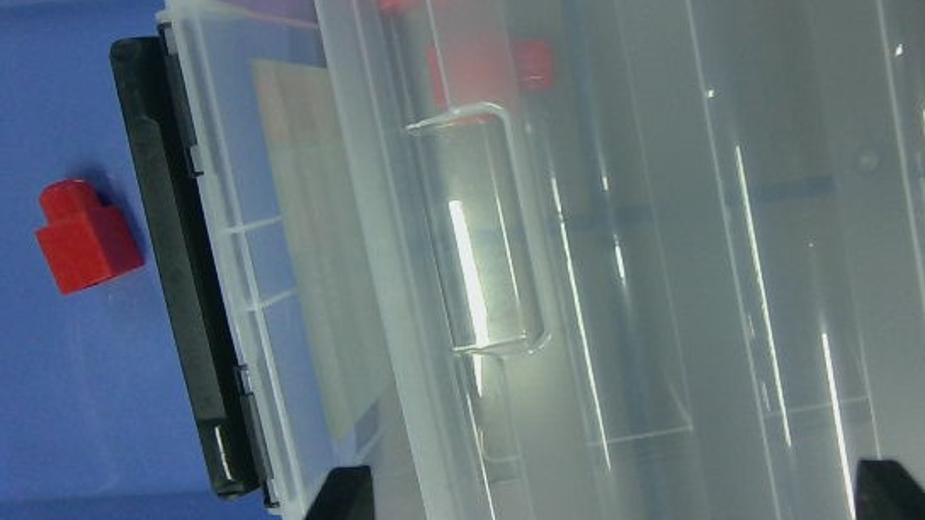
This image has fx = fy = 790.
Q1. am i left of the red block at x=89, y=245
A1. nope

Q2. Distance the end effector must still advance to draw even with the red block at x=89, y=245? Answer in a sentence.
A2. Only counting the approach direction, the red block at x=89, y=245 is forward of the fingertip plane by 25 centimeters.

